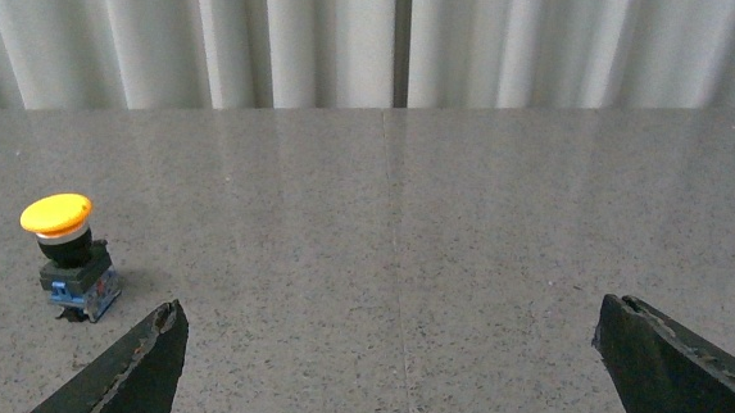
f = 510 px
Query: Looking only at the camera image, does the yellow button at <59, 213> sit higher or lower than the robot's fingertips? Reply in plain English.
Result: The yellow button at <59, 213> is higher in the camera image.
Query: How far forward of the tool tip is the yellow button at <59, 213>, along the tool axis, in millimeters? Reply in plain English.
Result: The remaining forward travel before the fingers are even with the yellow button at <59, 213> is 174 millimeters.
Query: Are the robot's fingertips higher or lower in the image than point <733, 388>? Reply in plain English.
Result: The robot's fingertips are higher in the image.
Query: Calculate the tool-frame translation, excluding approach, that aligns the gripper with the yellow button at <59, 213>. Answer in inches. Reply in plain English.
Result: Aligning the claw with the yellow button at <59, 213> in the gripper frame takes 6.6 inches left and 3.3 inches down.
